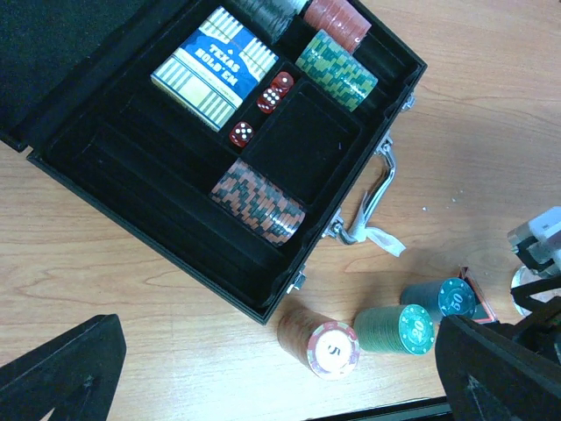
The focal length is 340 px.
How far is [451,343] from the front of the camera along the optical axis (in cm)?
8.8

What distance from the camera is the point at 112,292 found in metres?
0.260

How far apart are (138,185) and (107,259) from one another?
0.201 feet

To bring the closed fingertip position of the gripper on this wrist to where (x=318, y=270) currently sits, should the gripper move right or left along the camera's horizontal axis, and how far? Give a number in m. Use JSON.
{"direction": "right", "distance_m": 0.037}

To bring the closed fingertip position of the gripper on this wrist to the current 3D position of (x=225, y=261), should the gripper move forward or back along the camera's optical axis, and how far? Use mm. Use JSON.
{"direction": "forward", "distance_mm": 178}

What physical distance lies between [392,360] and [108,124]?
1.055 ft

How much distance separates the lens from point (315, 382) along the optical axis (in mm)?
300

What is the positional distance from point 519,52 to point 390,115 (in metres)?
0.263

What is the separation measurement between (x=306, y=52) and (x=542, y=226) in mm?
226

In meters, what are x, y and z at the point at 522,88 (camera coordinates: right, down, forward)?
(0.311, -0.157, 0.429)

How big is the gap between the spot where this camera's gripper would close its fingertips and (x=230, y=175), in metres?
0.173

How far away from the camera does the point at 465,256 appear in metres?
0.366

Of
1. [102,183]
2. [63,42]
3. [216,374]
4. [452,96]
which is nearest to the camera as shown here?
[63,42]

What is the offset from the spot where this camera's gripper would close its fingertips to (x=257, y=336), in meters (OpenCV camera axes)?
(-0.018, 0.071, 0.194)

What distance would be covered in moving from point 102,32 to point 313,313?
0.258 meters

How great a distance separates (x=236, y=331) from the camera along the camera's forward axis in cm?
28.5

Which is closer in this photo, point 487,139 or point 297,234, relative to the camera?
point 297,234

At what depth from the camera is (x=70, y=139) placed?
0.779 feet

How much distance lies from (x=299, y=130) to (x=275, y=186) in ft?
0.239

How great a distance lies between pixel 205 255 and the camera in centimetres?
26.8

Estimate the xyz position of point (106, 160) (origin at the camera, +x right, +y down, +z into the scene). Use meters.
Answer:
(-0.130, -0.040, 0.259)

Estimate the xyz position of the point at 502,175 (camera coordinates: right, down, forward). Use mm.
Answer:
(264, -43, 398)

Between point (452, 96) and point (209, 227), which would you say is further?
point (452, 96)

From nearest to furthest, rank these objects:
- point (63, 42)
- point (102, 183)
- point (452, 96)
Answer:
point (63, 42), point (102, 183), point (452, 96)

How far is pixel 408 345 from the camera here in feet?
0.859

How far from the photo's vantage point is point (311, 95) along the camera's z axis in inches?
12.53

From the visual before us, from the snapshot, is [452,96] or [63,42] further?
[452,96]
